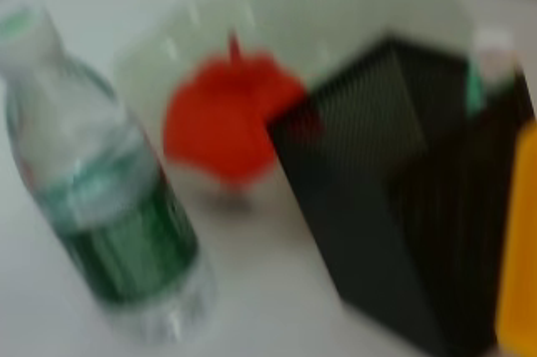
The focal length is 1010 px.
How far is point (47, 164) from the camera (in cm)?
43.9
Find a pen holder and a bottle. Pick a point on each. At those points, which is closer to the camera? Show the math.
Pen holder: pixel (401, 175), depth ≈ 35.2 cm
Bottle: pixel (85, 159), depth ≈ 43.6 cm
Depths: 35.2 < 43.6
Answer: pen holder
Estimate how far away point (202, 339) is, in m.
0.475
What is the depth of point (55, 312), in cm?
53.8
